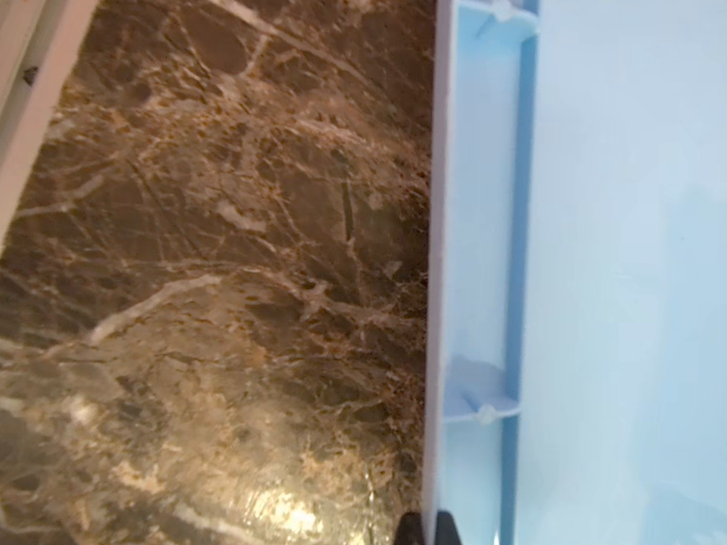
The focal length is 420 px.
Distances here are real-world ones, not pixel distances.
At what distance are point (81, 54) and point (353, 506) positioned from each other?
0.15 metres

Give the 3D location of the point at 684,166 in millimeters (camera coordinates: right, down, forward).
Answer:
(99, -31, 118)

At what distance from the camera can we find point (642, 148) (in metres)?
0.12

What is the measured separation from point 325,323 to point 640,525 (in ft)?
0.39

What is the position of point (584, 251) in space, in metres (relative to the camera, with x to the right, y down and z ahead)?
(0.067, -0.006, 0.118)

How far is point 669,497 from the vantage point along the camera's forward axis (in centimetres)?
12.0

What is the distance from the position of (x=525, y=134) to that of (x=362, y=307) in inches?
2.78

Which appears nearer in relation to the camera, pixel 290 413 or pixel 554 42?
pixel 554 42

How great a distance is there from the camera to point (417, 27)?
0.13m

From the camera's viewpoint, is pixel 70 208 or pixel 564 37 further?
pixel 70 208

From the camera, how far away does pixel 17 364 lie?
0.14m

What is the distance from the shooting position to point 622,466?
0.391ft

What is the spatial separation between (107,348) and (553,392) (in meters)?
0.14

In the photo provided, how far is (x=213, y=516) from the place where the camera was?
140 mm

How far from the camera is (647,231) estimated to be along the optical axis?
117 millimetres

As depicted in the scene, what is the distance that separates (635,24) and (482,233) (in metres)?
0.07

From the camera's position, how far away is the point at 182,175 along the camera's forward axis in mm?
137

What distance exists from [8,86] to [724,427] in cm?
28.6

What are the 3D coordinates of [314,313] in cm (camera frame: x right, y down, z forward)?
(-1.5, 1.3, 13.7)

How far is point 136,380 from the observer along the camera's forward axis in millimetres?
139
